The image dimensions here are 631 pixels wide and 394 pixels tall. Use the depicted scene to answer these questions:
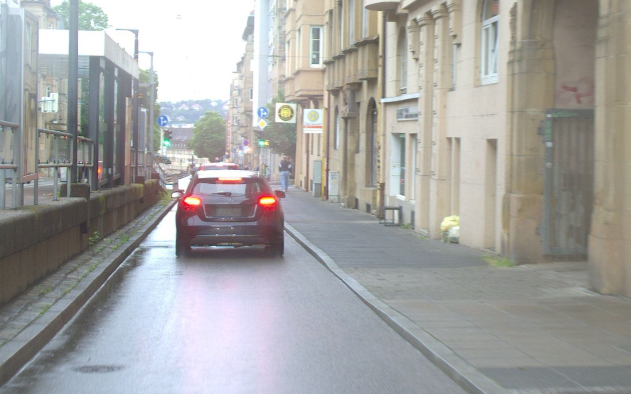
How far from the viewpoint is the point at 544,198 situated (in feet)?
65.2

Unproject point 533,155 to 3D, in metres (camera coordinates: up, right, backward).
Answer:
(0.57, 3.06, -19.88)

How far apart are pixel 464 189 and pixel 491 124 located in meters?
2.90

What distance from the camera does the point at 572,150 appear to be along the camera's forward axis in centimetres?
1991

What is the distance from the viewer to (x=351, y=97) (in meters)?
50.7

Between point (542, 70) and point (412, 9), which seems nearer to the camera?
point (542, 70)

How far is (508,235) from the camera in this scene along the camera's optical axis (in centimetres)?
2242

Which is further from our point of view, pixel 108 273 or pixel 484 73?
pixel 484 73

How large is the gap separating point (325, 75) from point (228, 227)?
119 ft

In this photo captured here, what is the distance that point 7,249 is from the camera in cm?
1208

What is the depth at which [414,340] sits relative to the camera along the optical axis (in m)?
12.3

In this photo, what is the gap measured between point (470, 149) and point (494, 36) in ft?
9.11

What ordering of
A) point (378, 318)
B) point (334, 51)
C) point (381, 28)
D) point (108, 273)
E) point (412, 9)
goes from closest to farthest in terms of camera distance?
1. point (378, 318)
2. point (108, 273)
3. point (412, 9)
4. point (381, 28)
5. point (334, 51)

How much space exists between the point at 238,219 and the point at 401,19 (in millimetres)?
13494

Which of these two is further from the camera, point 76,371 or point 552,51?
point 552,51

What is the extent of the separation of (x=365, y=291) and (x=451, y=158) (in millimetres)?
10010

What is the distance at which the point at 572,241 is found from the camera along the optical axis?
19.9 m

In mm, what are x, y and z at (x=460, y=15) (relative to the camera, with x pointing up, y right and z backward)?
(3441, 2770, -27064)

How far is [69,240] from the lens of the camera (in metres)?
17.0

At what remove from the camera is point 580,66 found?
1991cm

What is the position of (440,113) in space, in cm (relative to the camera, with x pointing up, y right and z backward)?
(172, 259, -2931)

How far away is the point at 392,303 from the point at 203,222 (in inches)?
264

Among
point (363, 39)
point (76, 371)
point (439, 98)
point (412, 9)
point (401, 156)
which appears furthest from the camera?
point (363, 39)
